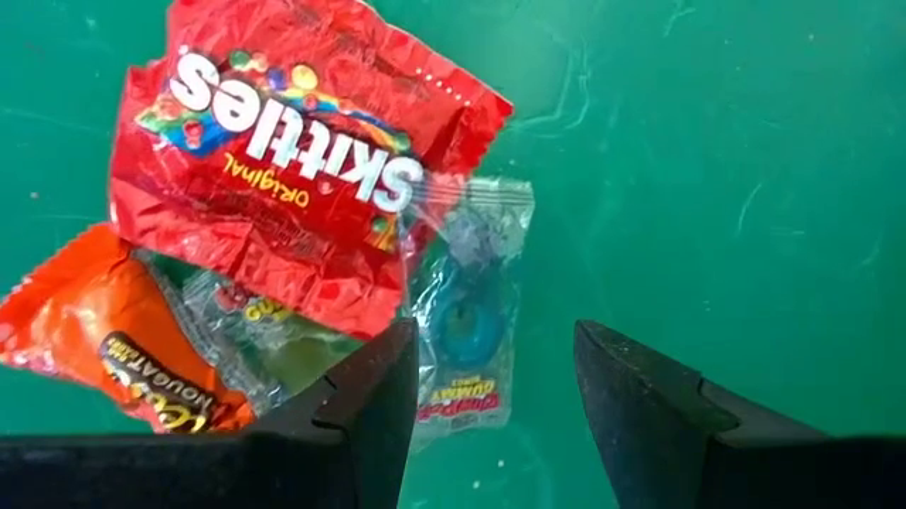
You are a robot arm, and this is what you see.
offset to the orange wrapper at (95, 332), gripper frame: 89 mm to the left, 6 mm up and 9 mm back
left/right shift for the red packet at (297, 115): 46 mm to the left
the red packet at (297, 115) up/down from approach axis (gripper frame): 51 mm up
the red packet at (297, 115) forward offset from the gripper tips along the tool axis: 12 mm
